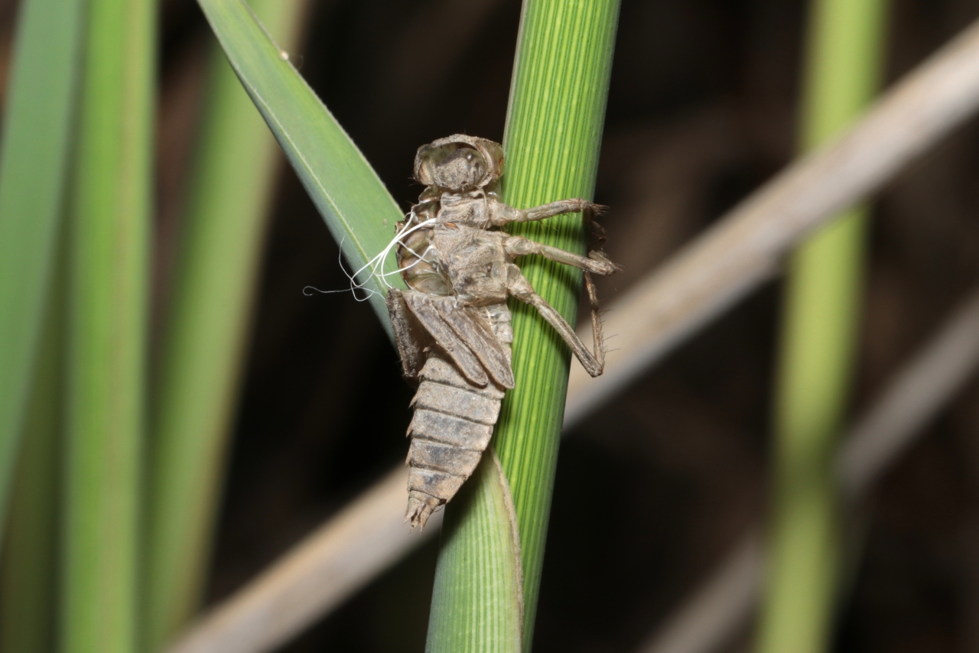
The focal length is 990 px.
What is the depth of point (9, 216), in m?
0.07
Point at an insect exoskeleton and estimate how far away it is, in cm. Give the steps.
Position in the image: (467, 310)
Opposite edges: (423, 524), (488, 140)
Span in pixels = sqrt((488 - 423)^2 + (524 - 140)^2) = 389 px
Real span ≈ 3.2 cm
Depth = focal length * real span / span in pixels = 990 * 3.2 / 389 = 8.1 cm
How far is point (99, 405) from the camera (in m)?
0.08
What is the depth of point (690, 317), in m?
0.10
